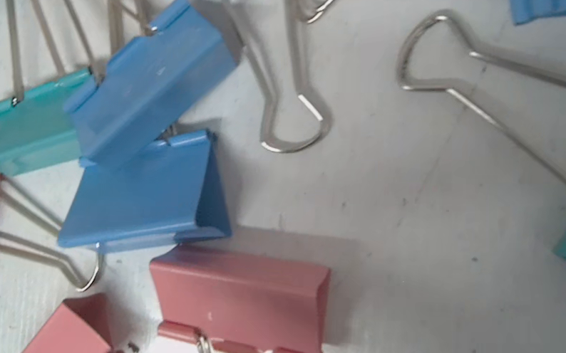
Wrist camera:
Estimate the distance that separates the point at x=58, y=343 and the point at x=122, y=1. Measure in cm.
About 10 centimeters
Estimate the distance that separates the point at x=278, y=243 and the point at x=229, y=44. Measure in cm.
About 5 centimeters
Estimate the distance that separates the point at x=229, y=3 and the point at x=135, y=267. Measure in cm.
About 8 centimeters
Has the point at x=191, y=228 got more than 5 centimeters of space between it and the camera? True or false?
True
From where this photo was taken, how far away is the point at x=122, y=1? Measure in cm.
About 14 centimeters
